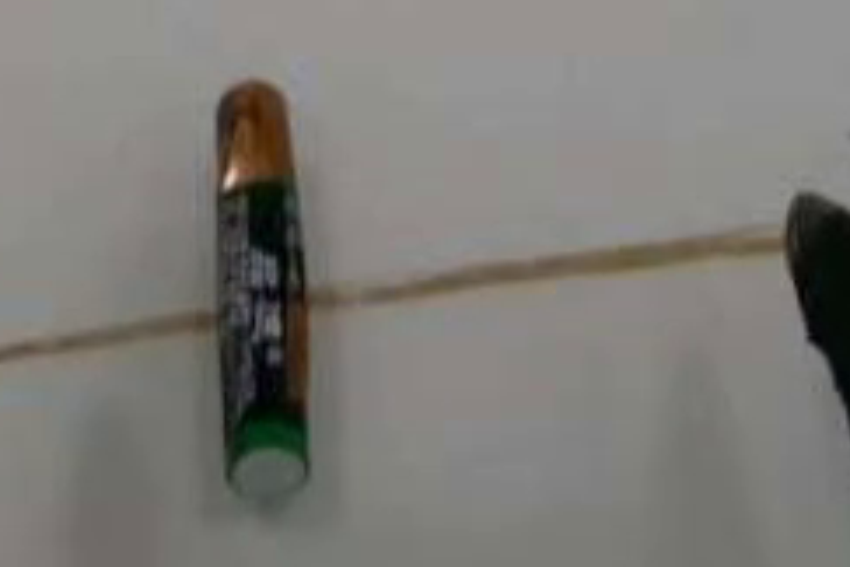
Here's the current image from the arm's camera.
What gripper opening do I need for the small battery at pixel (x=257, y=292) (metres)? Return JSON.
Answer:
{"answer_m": 0.011}
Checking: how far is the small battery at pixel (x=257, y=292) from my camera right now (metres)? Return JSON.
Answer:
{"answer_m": 0.137}
